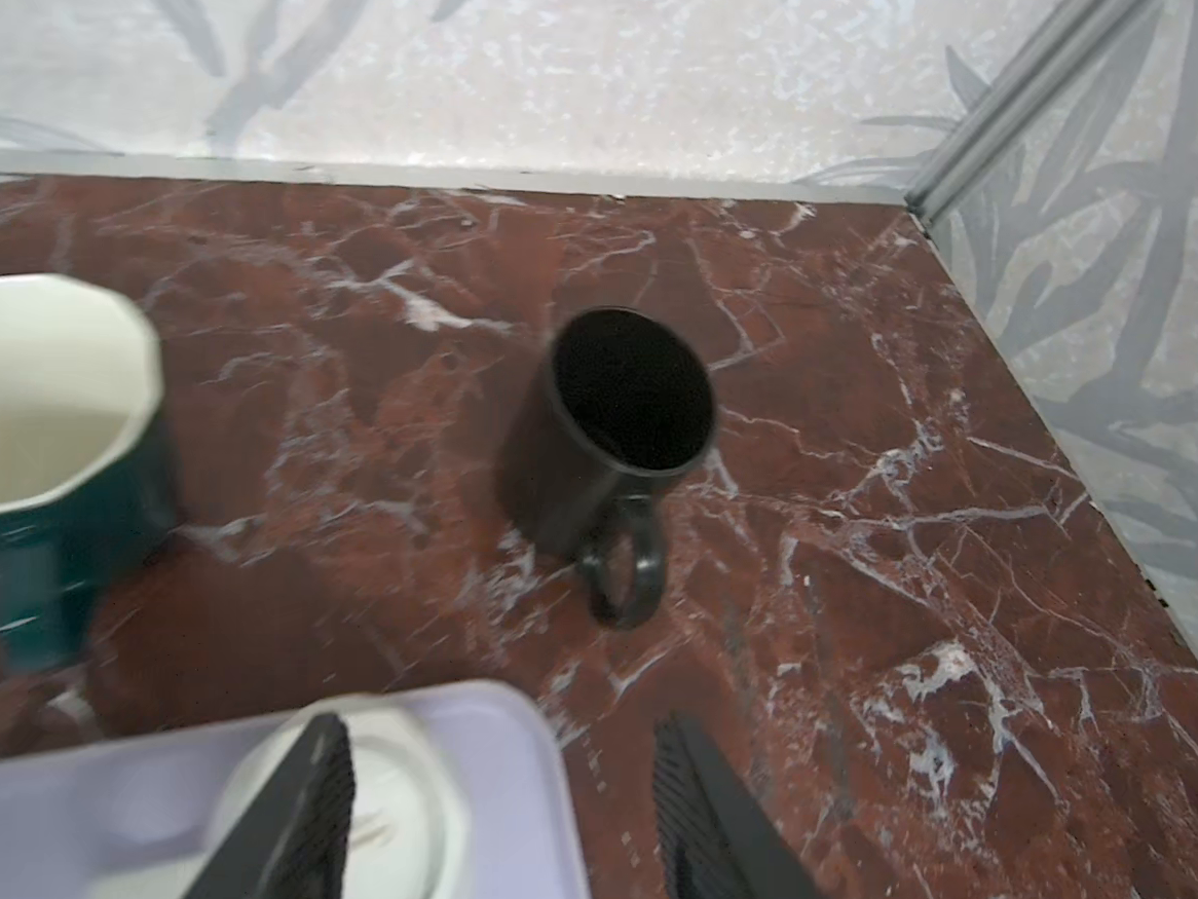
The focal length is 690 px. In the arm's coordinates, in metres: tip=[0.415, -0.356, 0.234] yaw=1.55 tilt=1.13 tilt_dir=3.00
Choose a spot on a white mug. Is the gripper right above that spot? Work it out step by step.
White mug: pixel (405, 836)
Going straight down, the gripper lands at: (391, 836)
Offset right in the picture ≈ 0.004 m
Offset up in the picture ≈ 0.000 m
Picture right, in the arm's axes = (cos(yaw), sin(yaw)) = (cos(1.55), sin(1.55)) = (0.021, 1.000)
Picture up, in the arm's axes = (-sin(yaw), cos(yaw)) = (-1.000, 0.021)
Move = offset right × picture right + offset up × picture up = 0.004 × (0.021, 1.000) + 0.000 × (-1.000, 0.021) = (0.000, 0.004) m
Goal = tip + move = (0.415, -0.356) + (0.000, 0.004) = (0.415, -0.352) m
Distance to move = √(0.000² + 0.004²) = 0.004 m
Lined up (within 0.02 m)? 0.004 < 0.02, so yes
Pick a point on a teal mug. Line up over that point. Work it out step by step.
Teal mug: pixel (74, 494)
Going straight down, the gripper lands at: (391, 836)
Offset right in the picture ≈ -0.103 m
Offset up in the picture ≈ 0.082 m
Picture right, in the arm's axes = (cos(yaw), sin(yaw)) = (cos(1.55), sin(1.55)) = (0.021, 1.000)
Picture up, in the arm's axes = (-sin(yaw), cos(yaw)) = (-1.000, 0.021)
Move = offset right × picture right + offset up × picture up = -0.103 × (0.021, 1.000) + 0.082 × (-1.000, 0.021) = (-0.084, -0.101) m
Goal = tip + move = (0.415, -0.356) + (-0.084, -0.101) = (0.331, -0.457) m
Distance to move = √((-0.084)² + (-0.101)²) = 0.131 m
Lined up to begin with (within 0.02 m)? 0.131 ≥ 0.02, so no
